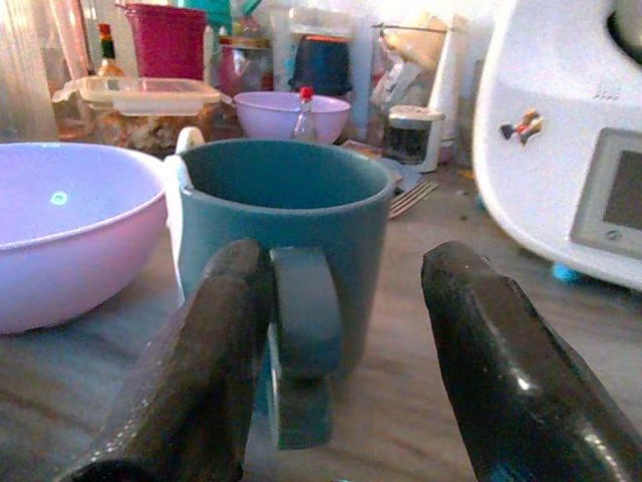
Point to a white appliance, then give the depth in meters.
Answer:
(572, 150), 0.247 meters

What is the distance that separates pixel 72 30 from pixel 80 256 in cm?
45.6

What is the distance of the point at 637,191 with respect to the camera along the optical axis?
227 millimetres

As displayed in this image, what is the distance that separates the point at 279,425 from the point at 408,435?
0.252 ft

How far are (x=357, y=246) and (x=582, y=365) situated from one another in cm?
6.8

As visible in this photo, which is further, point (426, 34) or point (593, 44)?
point (426, 34)

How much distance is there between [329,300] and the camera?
3.75 inches

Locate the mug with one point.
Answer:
(286, 231)

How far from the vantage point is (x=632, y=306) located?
10.25 inches

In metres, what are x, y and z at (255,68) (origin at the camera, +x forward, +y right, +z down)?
(0.618, -0.098, -0.253)

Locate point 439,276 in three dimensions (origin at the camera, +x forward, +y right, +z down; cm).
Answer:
(8.7, 2.6, 0.9)

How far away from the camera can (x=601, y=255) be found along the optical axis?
0.236 m

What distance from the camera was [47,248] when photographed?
5.74 inches

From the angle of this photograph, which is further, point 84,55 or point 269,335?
point 84,55

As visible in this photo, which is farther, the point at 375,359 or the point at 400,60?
the point at 400,60

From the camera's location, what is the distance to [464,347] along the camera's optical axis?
0.233 ft

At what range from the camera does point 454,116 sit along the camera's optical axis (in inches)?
20.51

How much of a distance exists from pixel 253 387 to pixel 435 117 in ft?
1.492

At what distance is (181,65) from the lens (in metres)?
0.581
